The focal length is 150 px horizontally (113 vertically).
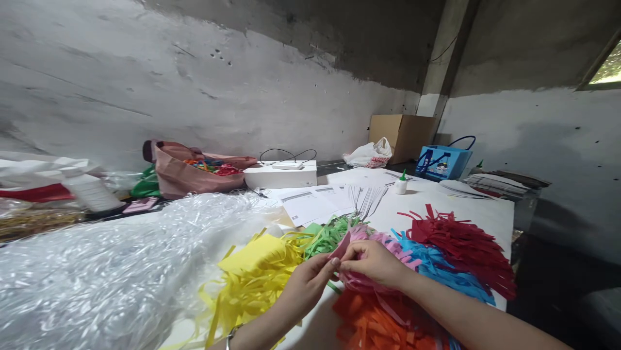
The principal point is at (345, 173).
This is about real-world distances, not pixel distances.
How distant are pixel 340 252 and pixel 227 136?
945 millimetres

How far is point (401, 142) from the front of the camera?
4.089ft

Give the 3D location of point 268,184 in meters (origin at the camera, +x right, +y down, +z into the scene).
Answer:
(-0.397, 0.073, 0.789)

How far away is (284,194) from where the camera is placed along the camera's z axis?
734mm

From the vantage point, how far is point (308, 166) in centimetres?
83.0

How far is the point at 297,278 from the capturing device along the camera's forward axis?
0.24 meters

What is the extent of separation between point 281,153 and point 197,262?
821 mm

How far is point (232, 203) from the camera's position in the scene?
0.58 m

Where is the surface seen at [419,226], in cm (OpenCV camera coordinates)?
(25.0, 23.5, 52.4)

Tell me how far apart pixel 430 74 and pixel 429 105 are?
34.2 centimetres

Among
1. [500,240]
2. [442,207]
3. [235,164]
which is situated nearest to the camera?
[500,240]

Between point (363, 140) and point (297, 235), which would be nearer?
point (297, 235)

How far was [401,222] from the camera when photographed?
0.55m

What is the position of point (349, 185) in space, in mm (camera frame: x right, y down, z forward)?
(21, 83, 825)

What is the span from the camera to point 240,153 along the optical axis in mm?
887

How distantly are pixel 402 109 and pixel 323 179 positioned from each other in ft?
4.24

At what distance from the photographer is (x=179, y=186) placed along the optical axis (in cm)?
62.6

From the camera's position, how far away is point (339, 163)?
4.156 ft

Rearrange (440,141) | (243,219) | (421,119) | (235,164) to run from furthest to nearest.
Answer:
1. (440,141)
2. (421,119)
3. (235,164)
4. (243,219)

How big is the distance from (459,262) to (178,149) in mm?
1121

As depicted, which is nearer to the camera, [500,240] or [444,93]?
[500,240]

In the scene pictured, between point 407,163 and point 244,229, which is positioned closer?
point 244,229

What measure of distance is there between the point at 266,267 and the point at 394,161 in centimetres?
127.3
